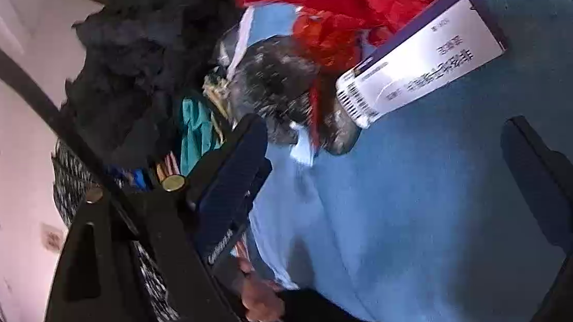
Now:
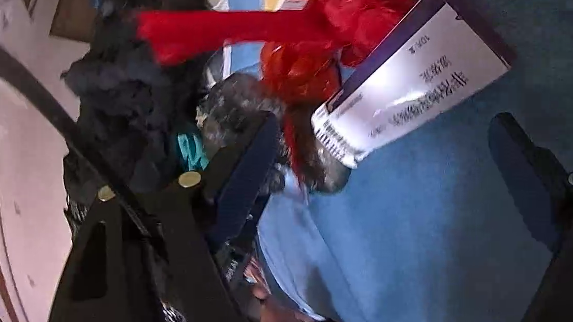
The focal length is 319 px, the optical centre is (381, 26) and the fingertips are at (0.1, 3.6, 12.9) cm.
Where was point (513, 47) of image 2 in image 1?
[509, 38]
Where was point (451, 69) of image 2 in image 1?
[461, 46]
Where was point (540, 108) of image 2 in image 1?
[525, 85]
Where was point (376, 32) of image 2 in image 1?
[407, 15]
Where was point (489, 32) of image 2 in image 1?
[493, 24]
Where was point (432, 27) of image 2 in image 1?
[452, 13]
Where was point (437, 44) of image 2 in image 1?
[454, 26]
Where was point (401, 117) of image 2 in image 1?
[416, 84]
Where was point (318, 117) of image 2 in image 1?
[344, 80]
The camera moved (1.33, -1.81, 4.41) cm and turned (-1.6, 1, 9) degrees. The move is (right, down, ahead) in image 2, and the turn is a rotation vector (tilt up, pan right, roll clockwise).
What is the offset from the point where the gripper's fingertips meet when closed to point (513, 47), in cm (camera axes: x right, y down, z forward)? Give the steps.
In image 1: (509, 38)
Lens distortion: small
With the camera's turn undone = (509, 38) rotated by (1.6, -1, -9) degrees = (502, 9)
Parallax in y = 9 − 47 = -38 px
Pixels from centre = 9 − 26 = -17 px
Depth = (focal length × move down − pixels from centre × move ahead) / parallax = (319 × (-1.81) − (-17) × 4.41) / (-38) = (-577.39 − (-74.97)) / (-38) = -502.42 / (-38) = 13.2 cm
Right of the camera ≈ 5.8 cm
Down from the camera ≈ 0.9 cm
From the fingertips = (right, down, depth) − fingertips = (5.8, 0.9, 13.2) − (0.1, 3.6, 12.9) = (5.7, -2.7, 0.3) cm
Between the fingers? no
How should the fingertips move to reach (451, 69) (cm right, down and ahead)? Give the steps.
In image 1: (461, 46)
Lens distortion: small
With the camera's turn undone = (461, 46) rotated by (1.6, -1, -9) degrees = (456, 25)
Parallax in y = 25 − 69 = -44 px
Pixels from centre = 25 − 26 = -1 px
Depth = (focal length × move down − pixels from centre × move ahead) / parallax = (319 × (-1.81) − (-1) × 4.41) / (-44) = (-577.39 − (-4.41)) / (-44) = -572.98 / (-44) = 13.0 cm
Right of the camera = (x − centre x) × depth / focal length = (451 − 381) × 13.0 / 319 = 2.9 cm
Down from the camera = (y − centre y) × depth / focal length = (69 − 26) × 13.0 / 319 = 1.8 cm
From the fingertips = (right, down, depth) − fingertips = (2.9, 1.8, 13.0) − (0.1, 3.6, 12.9) = (2.8, -1.8, 0.1) cm
Between the fingers? maybe
